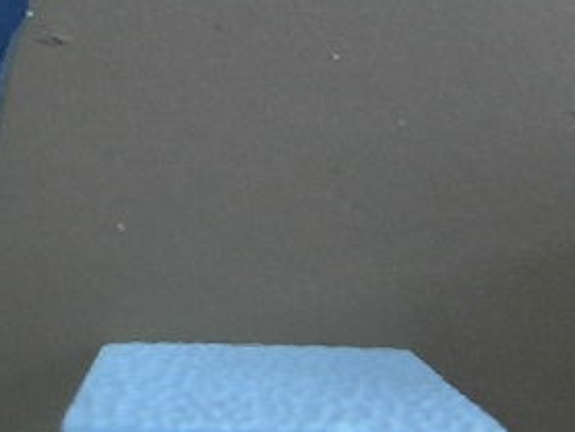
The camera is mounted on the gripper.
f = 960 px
Question: distance from camera to pixel 123,249 in centimetres?
Answer: 18.5 cm

Question: What's the 3D distance pixel 476,344 to pixel 534,244 in centimetres?
Answer: 2.2 cm

Question: how far between pixel 518,29 and pixel 205,290
Report lengths in centimetres.
Answer: 8.0 cm

Question: How far is pixel 110,166 from me, looking through this camera in centimetres?
Answer: 18.4 cm

Question: Measure pixel 433,23 to pixel 110,166, straight line. Report lengths in centimetres.
Answer: 6.9 cm

